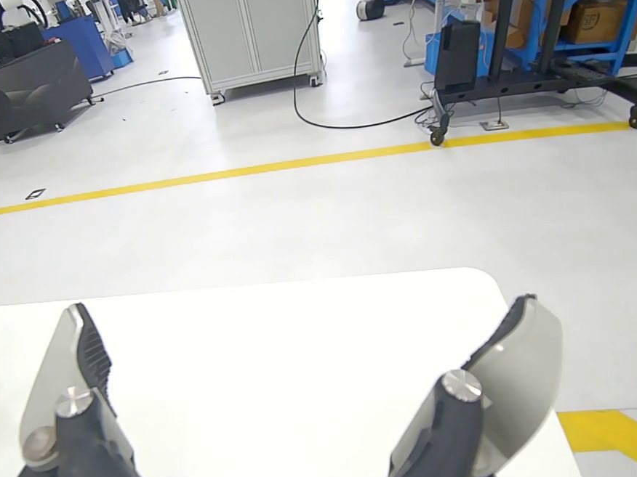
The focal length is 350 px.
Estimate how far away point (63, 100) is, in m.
2.90
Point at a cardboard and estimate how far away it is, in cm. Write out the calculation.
Pixel: (595, 22)
Endpoints: (594, 0), (594, 42)
Span in pixels = 42 - 0 = 42 px
Real span ≈ 23.3 cm
Distance from the camera = focal length × real span / span in pixels = 350 × 23.3 / 42 = 194.2 cm
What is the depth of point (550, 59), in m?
1.73
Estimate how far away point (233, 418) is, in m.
0.35
